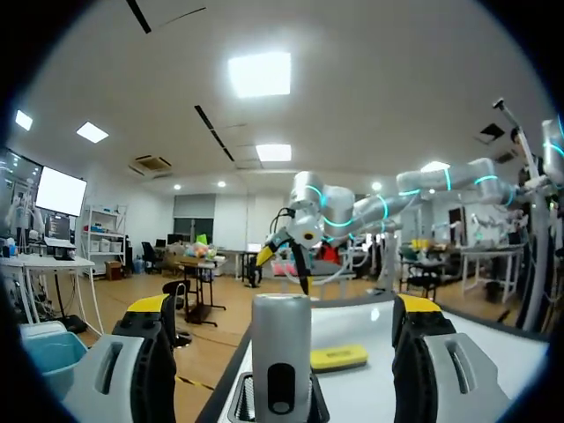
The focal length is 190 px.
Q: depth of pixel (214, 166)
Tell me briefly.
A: Roughly 3.67 m.
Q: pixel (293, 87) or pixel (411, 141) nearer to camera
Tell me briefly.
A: The closer one is pixel (293, 87).
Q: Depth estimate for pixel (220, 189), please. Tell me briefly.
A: Around 4.97 m.
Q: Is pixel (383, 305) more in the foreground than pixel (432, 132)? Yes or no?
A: yes
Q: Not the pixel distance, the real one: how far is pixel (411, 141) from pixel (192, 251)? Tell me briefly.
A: That's roughly 3.73 m.
